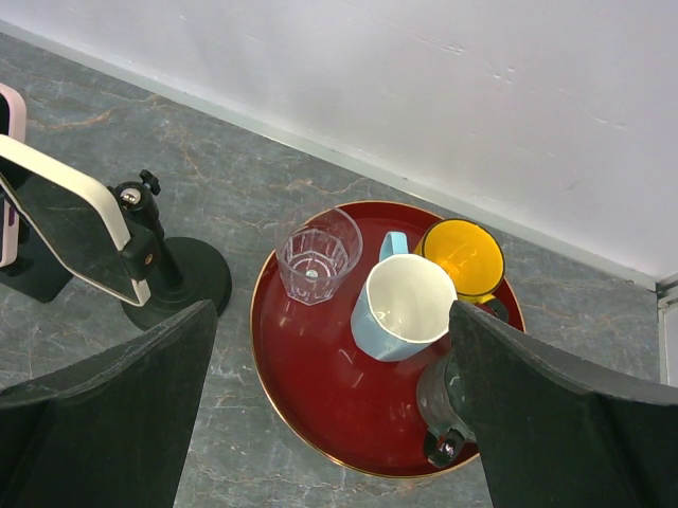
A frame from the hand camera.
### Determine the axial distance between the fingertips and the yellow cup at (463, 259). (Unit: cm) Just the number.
21.1

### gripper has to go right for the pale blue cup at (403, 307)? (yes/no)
Yes.

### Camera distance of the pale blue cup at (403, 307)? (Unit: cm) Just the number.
42.6

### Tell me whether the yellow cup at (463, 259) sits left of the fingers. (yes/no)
No.

